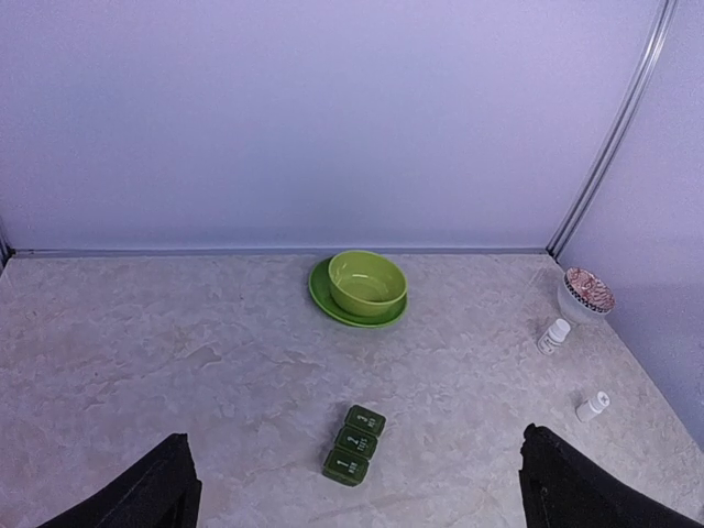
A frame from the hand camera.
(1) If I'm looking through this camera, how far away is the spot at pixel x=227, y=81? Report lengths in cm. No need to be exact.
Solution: Roughly 45 cm
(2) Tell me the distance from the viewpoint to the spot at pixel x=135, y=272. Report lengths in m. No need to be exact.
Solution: Roughly 0.51 m
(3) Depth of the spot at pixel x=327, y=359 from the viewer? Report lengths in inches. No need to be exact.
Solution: Roughly 19 in
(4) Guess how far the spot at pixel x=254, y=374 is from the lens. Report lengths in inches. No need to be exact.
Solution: Roughly 17 in
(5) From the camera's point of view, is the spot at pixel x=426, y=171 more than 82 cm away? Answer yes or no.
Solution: No
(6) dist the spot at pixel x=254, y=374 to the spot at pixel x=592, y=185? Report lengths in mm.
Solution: Roughly 837 mm
